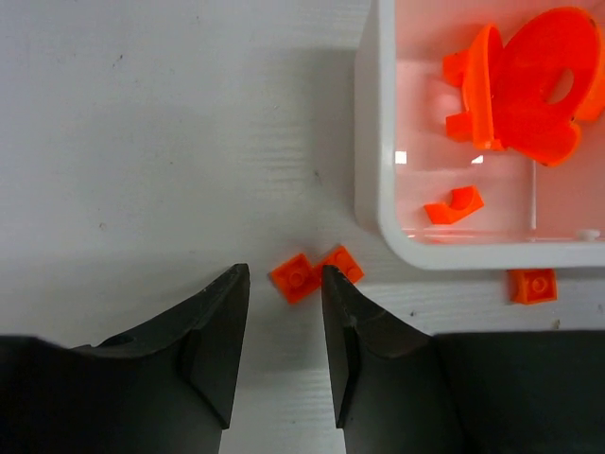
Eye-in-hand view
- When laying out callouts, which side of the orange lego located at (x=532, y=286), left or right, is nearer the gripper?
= left
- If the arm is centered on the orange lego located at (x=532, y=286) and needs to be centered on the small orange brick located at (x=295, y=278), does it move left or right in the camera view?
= left
